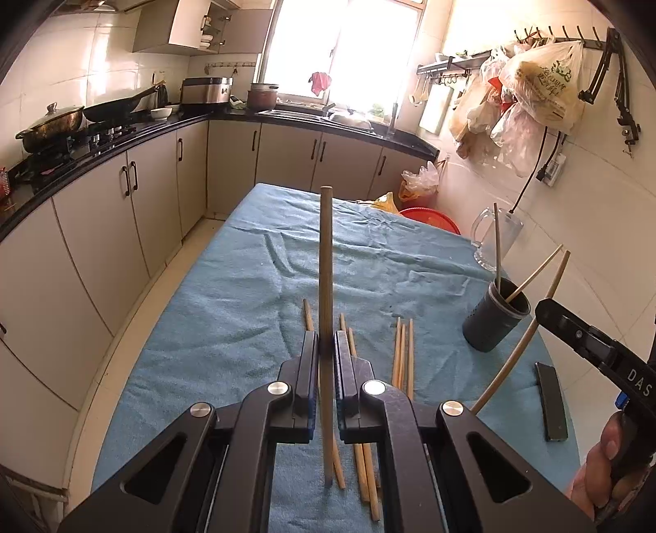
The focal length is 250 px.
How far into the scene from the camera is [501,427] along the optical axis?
23.5 cm

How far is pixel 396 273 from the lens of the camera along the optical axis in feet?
1.453

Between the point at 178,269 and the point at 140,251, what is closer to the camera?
the point at 140,251

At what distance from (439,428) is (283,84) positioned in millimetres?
2210

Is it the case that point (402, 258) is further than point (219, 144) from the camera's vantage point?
No

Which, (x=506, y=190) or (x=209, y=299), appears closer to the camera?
(x=209, y=299)

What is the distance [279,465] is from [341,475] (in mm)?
59

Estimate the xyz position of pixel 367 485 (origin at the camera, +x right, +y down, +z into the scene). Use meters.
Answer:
(0.039, 0.199, 0.172)

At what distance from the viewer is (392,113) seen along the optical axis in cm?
158.7

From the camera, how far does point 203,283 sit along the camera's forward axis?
320 mm

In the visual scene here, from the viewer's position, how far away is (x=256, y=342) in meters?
0.277

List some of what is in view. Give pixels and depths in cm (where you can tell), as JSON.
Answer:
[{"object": "dark cup", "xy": [494, 320], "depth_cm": 30.6}, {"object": "flat black bar", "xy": [552, 402]}, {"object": "blue towel", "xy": [246, 295], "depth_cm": 32.6}, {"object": "red basin", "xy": [431, 217], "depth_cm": 100.8}, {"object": "wooden chopstick", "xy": [326, 263]}]

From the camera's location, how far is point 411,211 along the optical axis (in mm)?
1043

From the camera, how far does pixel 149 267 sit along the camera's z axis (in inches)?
42.02

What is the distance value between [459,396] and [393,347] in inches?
4.67

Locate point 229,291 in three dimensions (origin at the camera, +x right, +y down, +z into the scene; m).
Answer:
(-0.129, 0.025, 0.322)

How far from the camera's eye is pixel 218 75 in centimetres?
141.3

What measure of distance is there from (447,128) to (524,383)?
1432 mm
